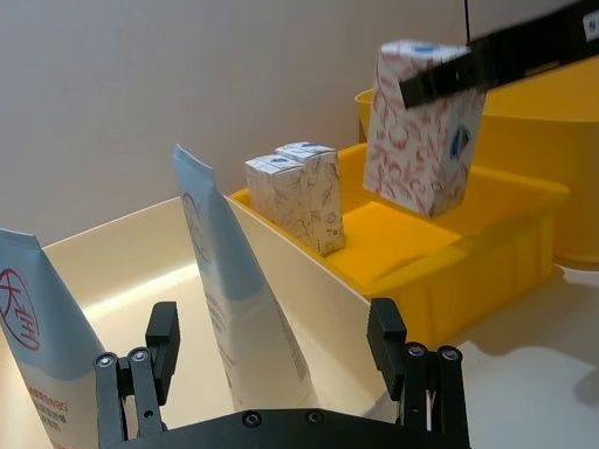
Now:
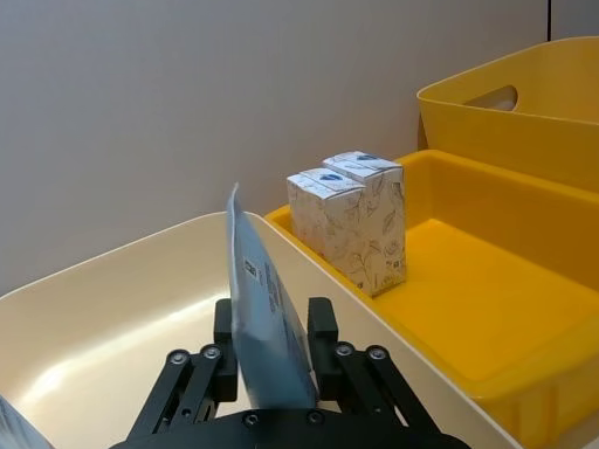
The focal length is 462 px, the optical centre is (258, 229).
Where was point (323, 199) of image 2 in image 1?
[271, 175]
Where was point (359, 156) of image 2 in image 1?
[304, 144]
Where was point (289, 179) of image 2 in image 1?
[247, 163]
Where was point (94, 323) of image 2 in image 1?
[82, 289]
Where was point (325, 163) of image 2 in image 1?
[277, 150]
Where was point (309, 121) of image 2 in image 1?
[264, 118]
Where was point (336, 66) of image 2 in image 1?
[286, 73]
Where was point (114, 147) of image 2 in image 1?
[100, 139]
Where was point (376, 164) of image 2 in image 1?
[315, 149]
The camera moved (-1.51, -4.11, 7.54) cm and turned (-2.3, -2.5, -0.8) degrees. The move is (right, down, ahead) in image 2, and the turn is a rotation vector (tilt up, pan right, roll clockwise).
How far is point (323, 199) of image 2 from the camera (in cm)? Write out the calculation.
Match in image 1: (271, 175)
Lens distortion: small
With the camera's turn undone = (271, 175) rotated by (2.3, 2.5, 0.8) degrees = (292, 156)
Shift in y = 156 - 199 = -43 px
Pixels from centre = 156 - 229 = -73 px
Depth = (focal length · move down - pixels from centre · move ahead) / shift = (462 · (-4.11) - (-73) · 7.54) / (-43) = (-1898.82 - (-550.42)) / (-43) = -1348.4 / (-43) = 31.4 cm
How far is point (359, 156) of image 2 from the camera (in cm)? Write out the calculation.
Match in image 1: (304, 144)
Lens distortion: small
With the camera's turn undone = (304, 144) rotated by (2.3, 2.5, 0.8) degrees = (326, 125)
Shift in x = 326 - 359 = -33 px
Pixels from centre = 326 - 258 = 68 px
Depth = (focal length · move right - pixels from centre · move ahead) / shift = (462 · (-1.51) - 68 · 7.54) / (-33) = (-697.62 - 512.72) / (-33) = -1210.34 / (-33) = 36.7 cm
